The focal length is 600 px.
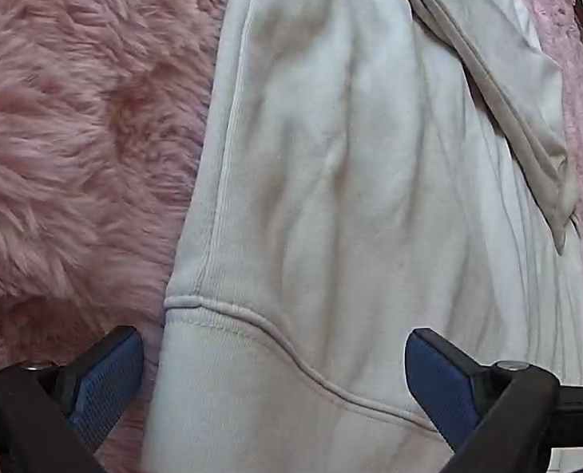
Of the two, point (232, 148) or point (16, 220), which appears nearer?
point (16, 220)

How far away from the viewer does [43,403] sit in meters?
0.09

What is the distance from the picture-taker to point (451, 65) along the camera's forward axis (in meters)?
0.36

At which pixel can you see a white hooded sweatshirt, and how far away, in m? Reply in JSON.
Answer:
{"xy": [350, 159], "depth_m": 0.231}

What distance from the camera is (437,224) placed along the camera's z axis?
0.27 metres

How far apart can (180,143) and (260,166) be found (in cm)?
2.8

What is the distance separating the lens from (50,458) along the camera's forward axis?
71 mm

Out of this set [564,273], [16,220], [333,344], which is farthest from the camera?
[564,273]

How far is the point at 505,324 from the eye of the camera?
312mm

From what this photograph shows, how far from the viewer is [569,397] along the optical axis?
3.55 inches

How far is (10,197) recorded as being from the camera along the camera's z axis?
0.13 meters

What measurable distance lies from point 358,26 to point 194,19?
0.351ft

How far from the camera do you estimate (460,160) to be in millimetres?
321

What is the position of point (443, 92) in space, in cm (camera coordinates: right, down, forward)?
(8.9, -8.3, 33.2)

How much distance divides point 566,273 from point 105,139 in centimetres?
44.6

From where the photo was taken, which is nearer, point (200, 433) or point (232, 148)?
point (200, 433)

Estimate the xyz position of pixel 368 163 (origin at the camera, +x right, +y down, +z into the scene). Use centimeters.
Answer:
(3.1, -3.0, 23.8)

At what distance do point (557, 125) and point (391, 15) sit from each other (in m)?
0.38
